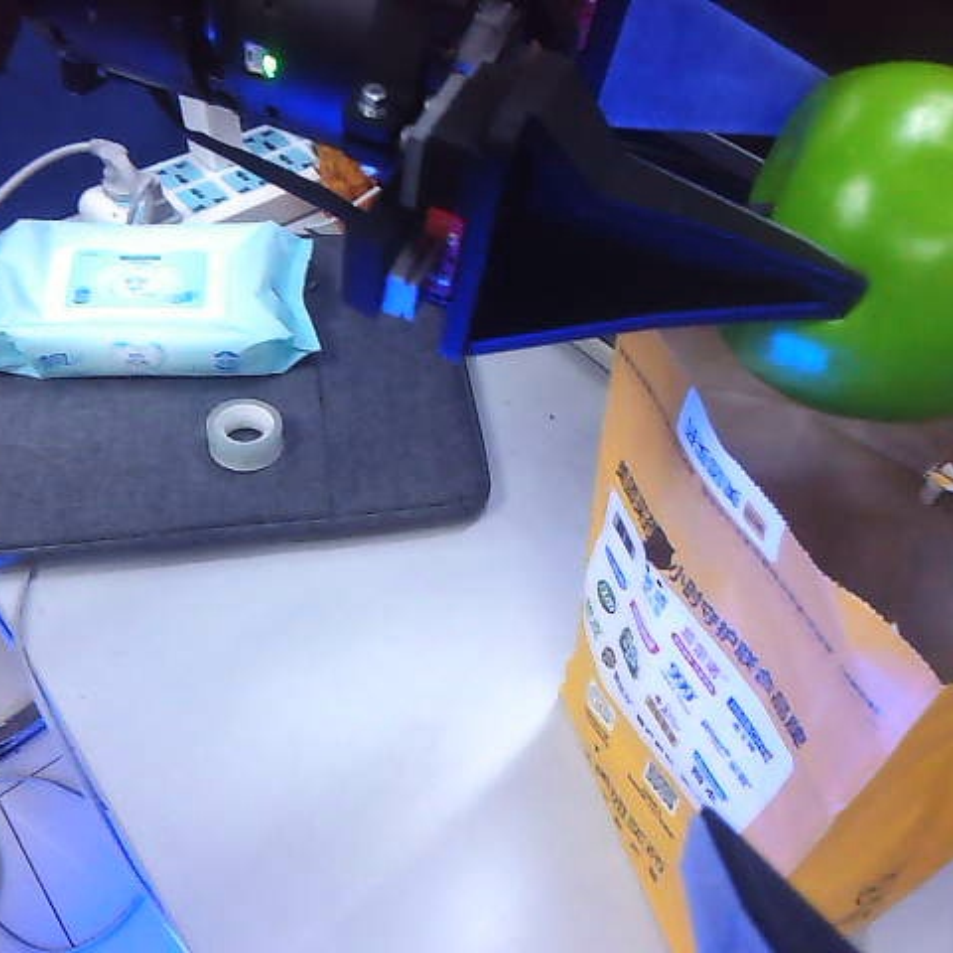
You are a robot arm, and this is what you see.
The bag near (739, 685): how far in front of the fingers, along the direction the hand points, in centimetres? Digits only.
14.3
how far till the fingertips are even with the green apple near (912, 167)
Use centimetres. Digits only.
13.1
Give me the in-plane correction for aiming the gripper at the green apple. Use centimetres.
right: 10.6; up: 3.8
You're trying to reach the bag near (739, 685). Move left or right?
right
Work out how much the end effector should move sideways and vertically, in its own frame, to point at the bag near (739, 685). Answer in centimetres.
right: 10.2; down: 11.9
